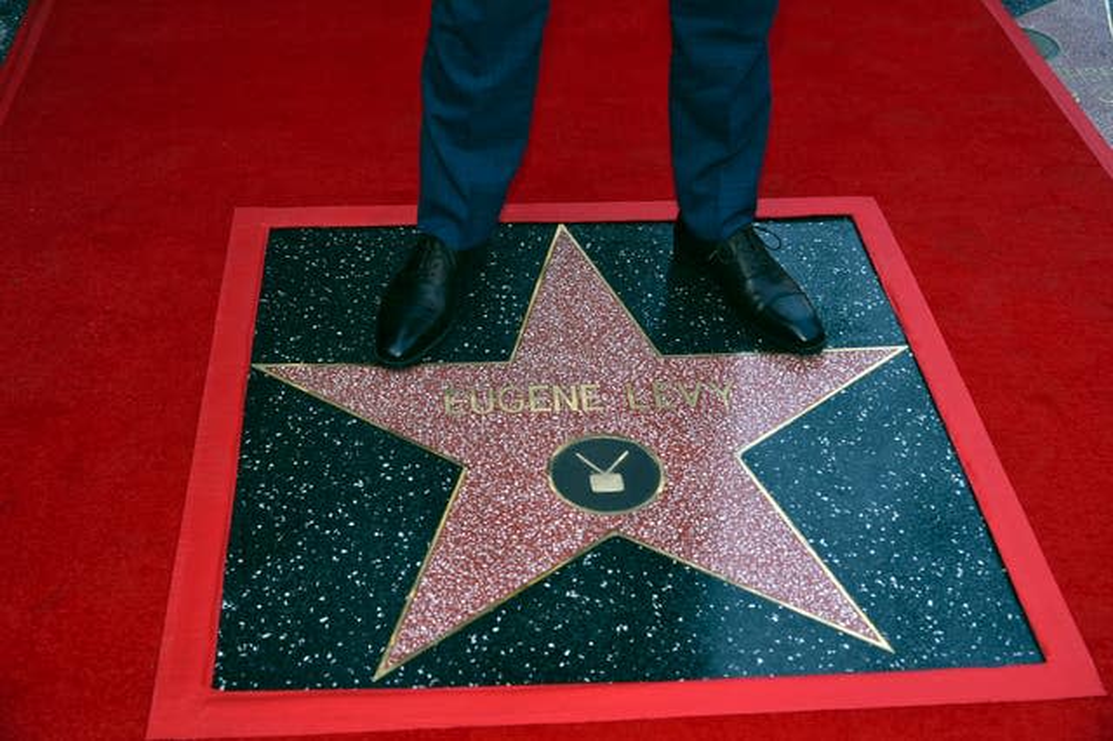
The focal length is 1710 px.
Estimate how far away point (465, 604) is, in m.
1.970
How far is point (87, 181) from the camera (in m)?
2.522
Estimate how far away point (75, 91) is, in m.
2.721
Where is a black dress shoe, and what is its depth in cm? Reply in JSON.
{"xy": [755, 287], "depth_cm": 229.2}
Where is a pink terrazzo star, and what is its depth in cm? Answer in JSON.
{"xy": [574, 404], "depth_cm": 220.5}
